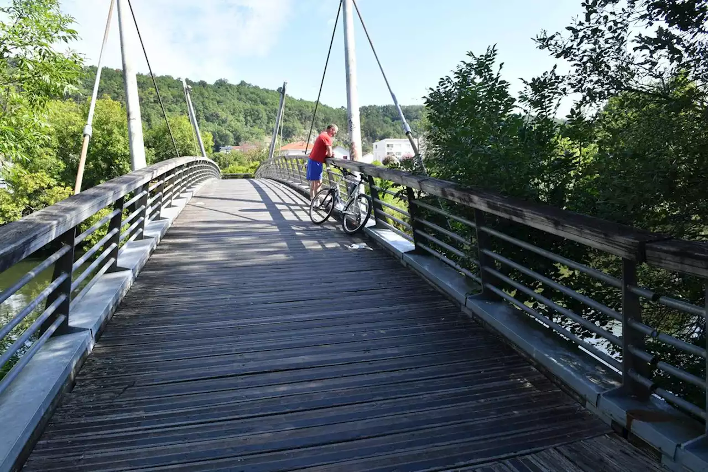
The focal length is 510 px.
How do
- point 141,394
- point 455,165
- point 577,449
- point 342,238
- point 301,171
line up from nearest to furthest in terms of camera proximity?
1. point 577,449
2. point 141,394
3. point 455,165
4. point 342,238
5. point 301,171

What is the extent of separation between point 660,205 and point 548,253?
2.02 ft

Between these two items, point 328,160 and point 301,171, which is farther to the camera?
point 301,171

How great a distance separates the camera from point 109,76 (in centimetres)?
7450

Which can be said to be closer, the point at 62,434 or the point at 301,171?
the point at 62,434

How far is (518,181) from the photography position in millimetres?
3301

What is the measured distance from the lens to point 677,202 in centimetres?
266

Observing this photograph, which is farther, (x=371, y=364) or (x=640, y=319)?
(x=371, y=364)

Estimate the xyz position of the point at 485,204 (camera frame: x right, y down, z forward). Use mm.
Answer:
(832, -199, 3244)

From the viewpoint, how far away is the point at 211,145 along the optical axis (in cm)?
5916

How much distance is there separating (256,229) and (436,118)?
4.29 meters

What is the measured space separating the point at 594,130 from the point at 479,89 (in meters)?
0.87

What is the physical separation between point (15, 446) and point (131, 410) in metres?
0.56

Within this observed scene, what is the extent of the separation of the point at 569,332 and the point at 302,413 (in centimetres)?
148

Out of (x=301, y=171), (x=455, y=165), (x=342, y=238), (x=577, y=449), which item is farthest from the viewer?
(x=301, y=171)

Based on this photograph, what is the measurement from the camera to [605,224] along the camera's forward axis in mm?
2387

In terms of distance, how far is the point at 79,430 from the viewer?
92.0 inches

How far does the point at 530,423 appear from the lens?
2.38 m

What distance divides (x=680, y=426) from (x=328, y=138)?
23.6 feet

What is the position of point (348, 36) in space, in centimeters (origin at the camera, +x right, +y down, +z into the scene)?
(-9, -346, 891)

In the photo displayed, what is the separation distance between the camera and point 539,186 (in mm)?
3367

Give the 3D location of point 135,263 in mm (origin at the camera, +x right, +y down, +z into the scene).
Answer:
(-2038, 252, 4789)

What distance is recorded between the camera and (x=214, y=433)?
7.58ft
